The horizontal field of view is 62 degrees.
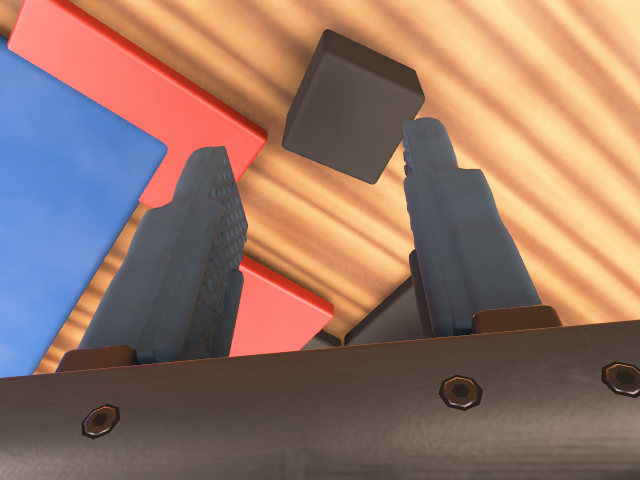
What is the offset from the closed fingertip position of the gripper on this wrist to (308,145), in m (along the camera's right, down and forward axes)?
(-0.004, -0.017, 0.045)

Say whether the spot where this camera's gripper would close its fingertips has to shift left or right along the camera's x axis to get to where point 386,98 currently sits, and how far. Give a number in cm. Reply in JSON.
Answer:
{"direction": "right", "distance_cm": 2.3}

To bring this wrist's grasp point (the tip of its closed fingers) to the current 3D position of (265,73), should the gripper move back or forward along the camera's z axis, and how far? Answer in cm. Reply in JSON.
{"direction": "forward", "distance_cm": 6.0}

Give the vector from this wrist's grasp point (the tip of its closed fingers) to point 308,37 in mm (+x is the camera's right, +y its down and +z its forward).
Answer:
(-4, -59, 51)

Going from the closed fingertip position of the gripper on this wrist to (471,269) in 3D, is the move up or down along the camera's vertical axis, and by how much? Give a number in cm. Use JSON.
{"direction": "down", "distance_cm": 2.3}

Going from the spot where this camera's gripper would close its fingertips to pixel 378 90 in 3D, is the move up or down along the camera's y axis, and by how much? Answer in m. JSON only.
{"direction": "up", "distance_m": 0.034}

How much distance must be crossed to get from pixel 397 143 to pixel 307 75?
0.042 metres

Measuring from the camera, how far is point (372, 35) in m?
0.203

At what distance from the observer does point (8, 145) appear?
220mm

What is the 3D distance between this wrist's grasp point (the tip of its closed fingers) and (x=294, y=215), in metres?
0.101

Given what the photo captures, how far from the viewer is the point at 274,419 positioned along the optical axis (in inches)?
2.42

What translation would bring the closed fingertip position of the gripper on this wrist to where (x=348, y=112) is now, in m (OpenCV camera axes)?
(0.010, -0.027, 0.037)

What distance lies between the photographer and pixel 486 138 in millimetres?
227

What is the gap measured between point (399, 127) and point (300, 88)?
42 mm

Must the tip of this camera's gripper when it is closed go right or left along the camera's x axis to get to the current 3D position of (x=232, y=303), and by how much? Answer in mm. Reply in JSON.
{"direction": "left", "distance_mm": 21}

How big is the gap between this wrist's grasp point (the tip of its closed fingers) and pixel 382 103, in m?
0.051

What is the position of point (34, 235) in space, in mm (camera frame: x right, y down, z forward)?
(-133, -2, 248)

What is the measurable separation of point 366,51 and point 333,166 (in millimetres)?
44

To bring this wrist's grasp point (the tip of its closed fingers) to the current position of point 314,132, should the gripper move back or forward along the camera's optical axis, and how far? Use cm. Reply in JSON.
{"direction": "forward", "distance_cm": 4.2}

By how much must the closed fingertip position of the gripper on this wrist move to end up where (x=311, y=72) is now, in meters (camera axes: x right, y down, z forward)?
(-0.003, -0.041, 0.036)
